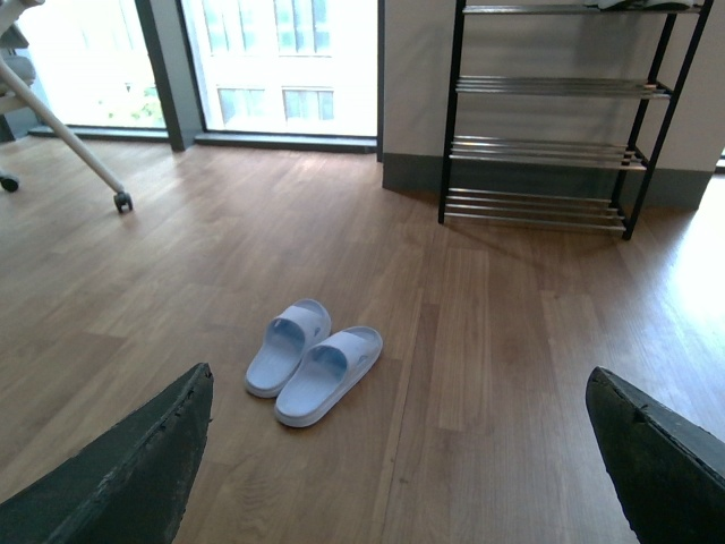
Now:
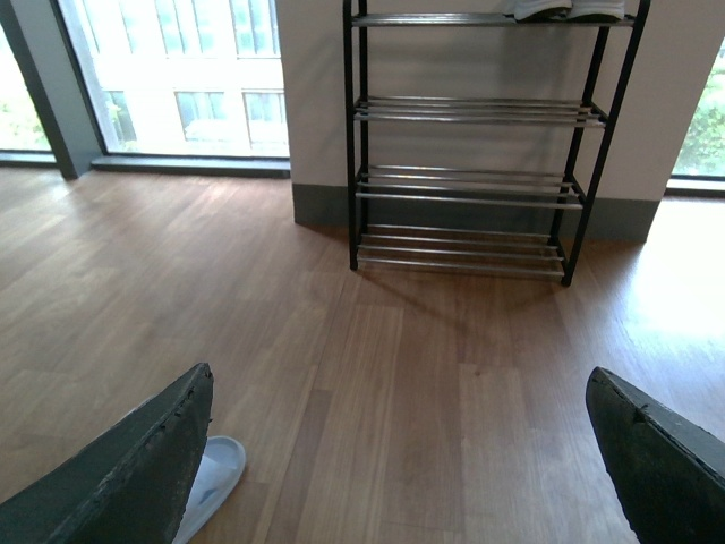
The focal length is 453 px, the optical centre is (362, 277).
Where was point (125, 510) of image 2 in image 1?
on the gripper
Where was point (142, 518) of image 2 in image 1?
on the gripper
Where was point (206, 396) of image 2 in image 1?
on the gripper
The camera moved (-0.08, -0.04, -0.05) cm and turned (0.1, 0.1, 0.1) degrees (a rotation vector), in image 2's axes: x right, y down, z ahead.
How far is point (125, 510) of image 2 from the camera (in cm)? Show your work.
In image 1: it moves with the camera, so can't triangulate
Estimated depth ≈ 6.8 cm
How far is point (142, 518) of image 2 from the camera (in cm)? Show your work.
In image 1: it moves with the camera, so can't triangulate
Estimated depth ≈ 7.2 cm
